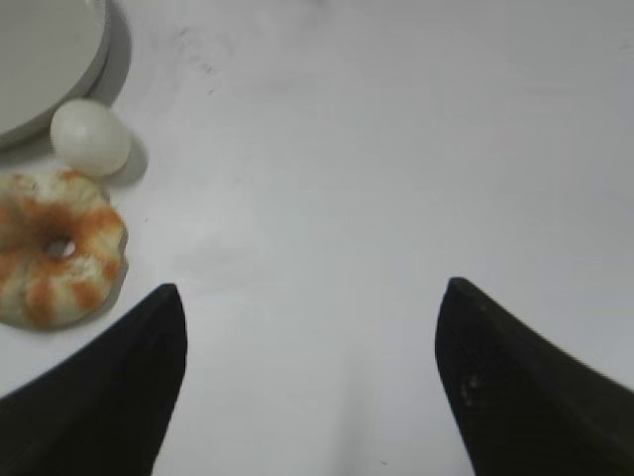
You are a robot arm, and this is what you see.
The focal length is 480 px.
Q: How far does the hand have to reach forward to get level with the egg in cm?
A: 21.0 centimetres
Q: what sideways move puts the gripper in line with the egg in cm?
A: left 13.8 centimetres
